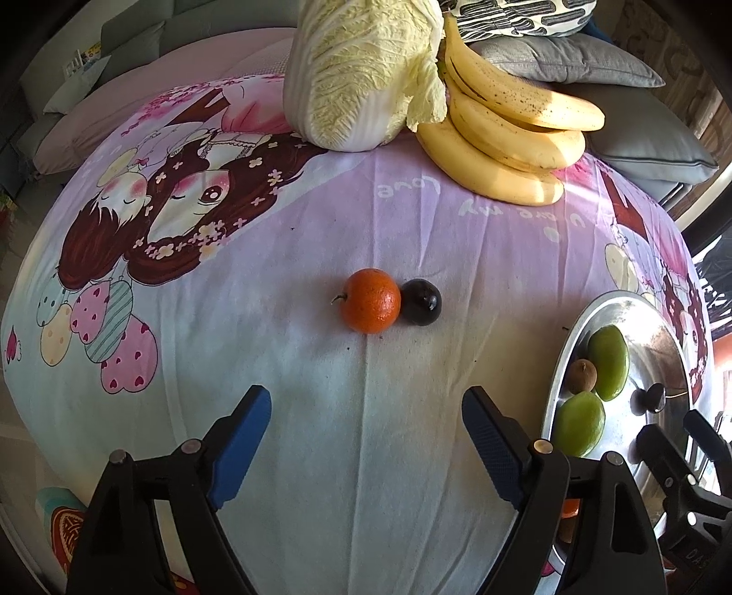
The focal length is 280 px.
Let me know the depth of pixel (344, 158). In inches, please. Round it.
Around 9 in.
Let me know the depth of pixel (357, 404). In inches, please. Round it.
Around 6 in.
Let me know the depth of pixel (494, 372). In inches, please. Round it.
Around 6 in.
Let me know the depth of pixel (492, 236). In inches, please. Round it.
Around 8 in.
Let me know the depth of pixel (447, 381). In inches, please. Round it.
Around 6 in.
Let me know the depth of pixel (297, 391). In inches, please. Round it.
Around 6 in.
